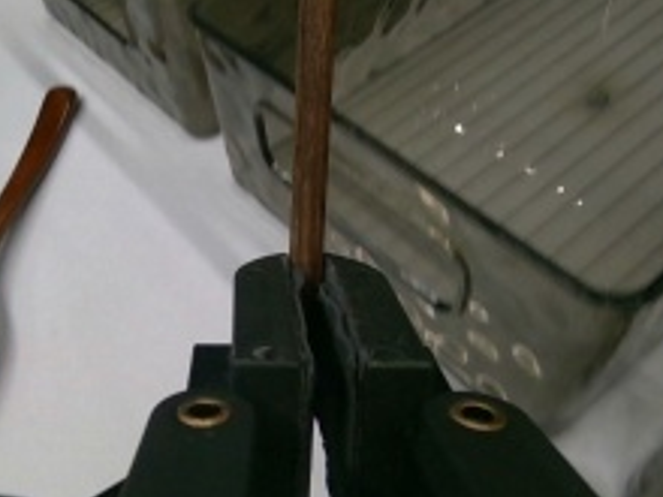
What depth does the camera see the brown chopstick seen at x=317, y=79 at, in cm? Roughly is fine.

8 cm

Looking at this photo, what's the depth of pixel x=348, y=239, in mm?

207 mm

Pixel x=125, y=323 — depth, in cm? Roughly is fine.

22 cm

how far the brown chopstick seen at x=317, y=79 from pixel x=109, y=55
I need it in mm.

247 mm

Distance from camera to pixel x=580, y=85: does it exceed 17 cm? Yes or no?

Yes

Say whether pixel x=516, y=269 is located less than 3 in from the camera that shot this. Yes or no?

No

